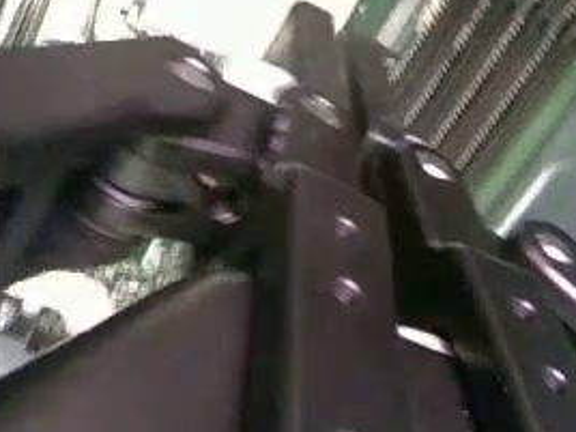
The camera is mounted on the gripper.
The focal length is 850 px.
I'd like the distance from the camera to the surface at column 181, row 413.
7.0 centimeters.

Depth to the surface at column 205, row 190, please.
11.0 centimeters.

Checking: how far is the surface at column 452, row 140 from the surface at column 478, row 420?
15.3 centimeters.

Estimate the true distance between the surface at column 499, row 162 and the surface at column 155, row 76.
15.3 centimeters.

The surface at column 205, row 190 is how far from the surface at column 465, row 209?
4.0 centimeters.

